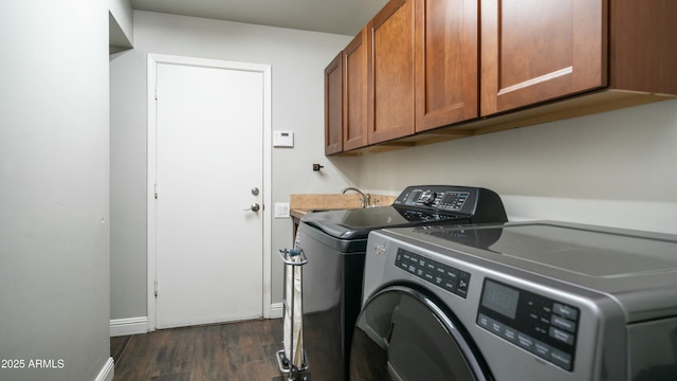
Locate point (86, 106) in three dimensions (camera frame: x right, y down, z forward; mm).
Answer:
(-1215, -405, 1620)

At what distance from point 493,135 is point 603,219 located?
59cm

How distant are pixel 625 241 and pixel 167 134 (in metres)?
2.75

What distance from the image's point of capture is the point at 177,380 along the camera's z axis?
6.31ft

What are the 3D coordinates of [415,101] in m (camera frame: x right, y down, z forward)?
(0.34, -0.40, 1.50)

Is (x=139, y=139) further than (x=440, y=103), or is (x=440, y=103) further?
(x=139, y=139)

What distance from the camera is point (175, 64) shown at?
261cm

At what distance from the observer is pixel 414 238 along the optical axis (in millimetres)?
796

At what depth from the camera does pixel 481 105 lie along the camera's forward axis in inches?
44.4

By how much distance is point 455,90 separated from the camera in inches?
48.6

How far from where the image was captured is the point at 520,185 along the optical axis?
1.37 metres

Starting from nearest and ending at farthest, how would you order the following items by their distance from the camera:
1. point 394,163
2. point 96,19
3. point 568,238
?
point 568,238 < point 96,19 < point 394,163

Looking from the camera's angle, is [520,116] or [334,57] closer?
[520,116]

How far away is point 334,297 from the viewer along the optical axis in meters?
1.11

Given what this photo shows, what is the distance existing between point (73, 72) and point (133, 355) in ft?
5.82

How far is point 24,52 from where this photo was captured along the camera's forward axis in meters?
1.15

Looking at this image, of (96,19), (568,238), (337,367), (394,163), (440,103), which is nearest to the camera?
(568,238)

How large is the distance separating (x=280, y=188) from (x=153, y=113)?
3.67ft

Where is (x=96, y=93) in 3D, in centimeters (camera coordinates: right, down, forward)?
(-126, -50, 175)

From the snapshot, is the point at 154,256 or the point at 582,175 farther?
the point at 154,256

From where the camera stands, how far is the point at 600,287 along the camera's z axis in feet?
1.38

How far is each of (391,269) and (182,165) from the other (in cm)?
232

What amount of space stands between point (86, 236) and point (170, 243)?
1034mm
